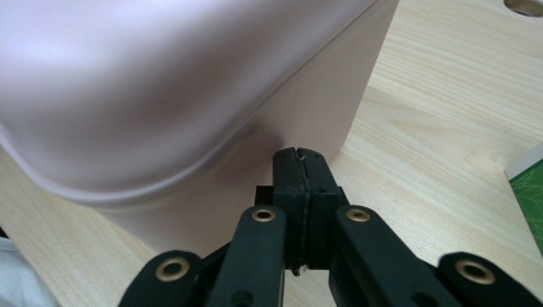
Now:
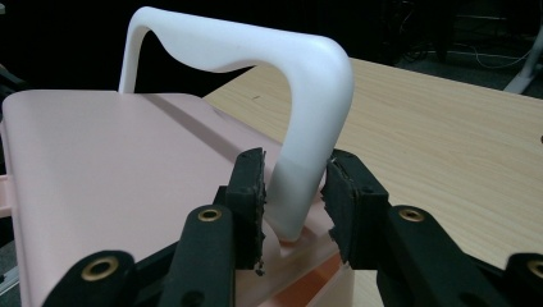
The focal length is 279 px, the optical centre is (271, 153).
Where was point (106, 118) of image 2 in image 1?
out of view
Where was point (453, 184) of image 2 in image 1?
[428, 37]
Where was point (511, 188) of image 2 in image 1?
[481, 40]
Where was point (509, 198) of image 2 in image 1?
[480, 48]
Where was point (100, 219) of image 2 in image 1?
out of view
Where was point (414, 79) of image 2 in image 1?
out of view
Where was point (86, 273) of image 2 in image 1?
on the gripper
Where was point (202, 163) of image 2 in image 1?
out of view
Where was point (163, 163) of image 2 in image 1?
out of view
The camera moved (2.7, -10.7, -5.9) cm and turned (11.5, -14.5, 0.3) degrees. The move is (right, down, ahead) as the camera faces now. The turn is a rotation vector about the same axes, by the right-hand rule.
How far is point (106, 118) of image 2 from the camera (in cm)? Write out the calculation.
Match in image 1: out of view, so can't triangulate
Depth ≈ 19.8 cm
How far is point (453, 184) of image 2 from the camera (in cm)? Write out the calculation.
Match in image 1: (428, 37)
Lens distortion: small
Without the rotation = (428, 37) rotated by (-11.5, 14.5, -0.3) degrees = (522, 82)
Parallax in y = 82 − 184 = -102 px
Pixels from centre = 82 − 153 = -71 px
Depth = (focal length × move down − pixels from centre × move ahead) ÷ parallax = (279 × (-10.7) − (-71) × (-5.9)) ÷ (-102) = (-2985.3 − 418.9) ÷ (-102) = -3404.2 ÷ (-102) = 33.4 cm
